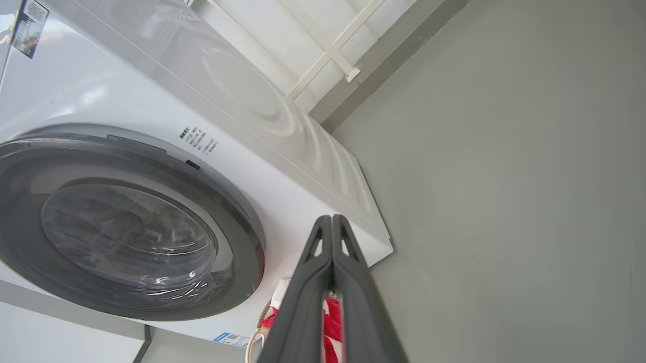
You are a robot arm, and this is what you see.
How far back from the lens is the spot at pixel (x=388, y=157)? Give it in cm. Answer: 83.5 centimeters
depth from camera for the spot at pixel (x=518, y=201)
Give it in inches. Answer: 18.4 inches
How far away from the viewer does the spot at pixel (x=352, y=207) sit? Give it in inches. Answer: 22.8 inches
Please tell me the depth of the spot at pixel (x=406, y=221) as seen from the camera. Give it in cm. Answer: 64.1 centimeters
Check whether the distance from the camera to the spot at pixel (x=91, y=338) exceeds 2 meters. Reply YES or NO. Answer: NO
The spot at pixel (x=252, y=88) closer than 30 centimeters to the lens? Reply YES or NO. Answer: NO
